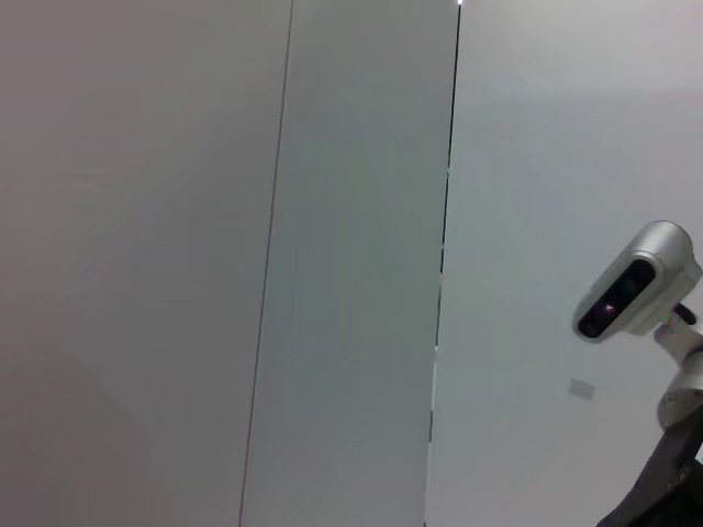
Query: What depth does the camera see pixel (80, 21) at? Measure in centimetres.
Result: 46.4 cm
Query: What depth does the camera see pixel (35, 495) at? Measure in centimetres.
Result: 43.9 cm
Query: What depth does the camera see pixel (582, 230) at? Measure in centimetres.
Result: 89.0 cm
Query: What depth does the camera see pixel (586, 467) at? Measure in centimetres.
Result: 85.7 cm
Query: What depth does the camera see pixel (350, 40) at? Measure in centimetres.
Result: 76.7 cm
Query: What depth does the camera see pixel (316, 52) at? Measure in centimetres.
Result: 71.1 cm
